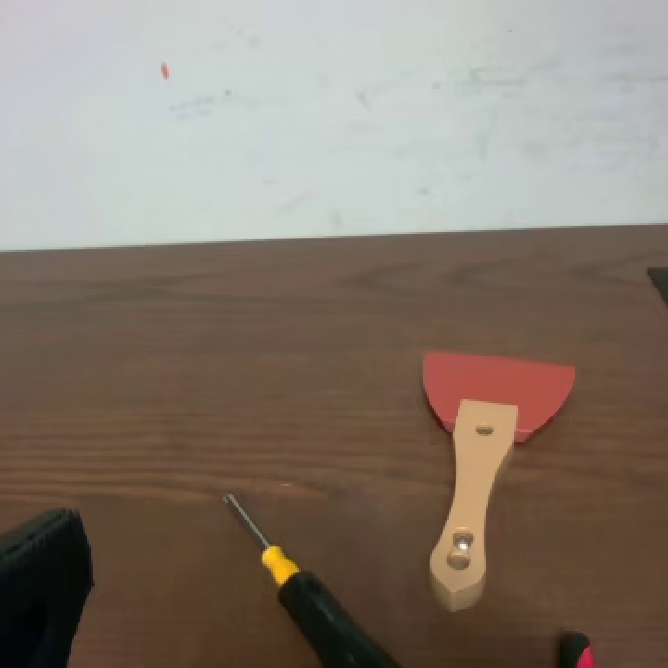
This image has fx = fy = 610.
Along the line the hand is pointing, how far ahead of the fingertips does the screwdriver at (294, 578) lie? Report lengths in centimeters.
~11.9 centimeters

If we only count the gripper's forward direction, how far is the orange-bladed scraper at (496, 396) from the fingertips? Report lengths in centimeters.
~24.0 centimeters

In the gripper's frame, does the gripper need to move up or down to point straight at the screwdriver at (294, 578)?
down

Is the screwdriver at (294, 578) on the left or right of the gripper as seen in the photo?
left

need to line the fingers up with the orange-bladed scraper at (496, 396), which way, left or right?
right

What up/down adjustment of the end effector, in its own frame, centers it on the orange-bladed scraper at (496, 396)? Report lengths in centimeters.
12.0 centimeters down

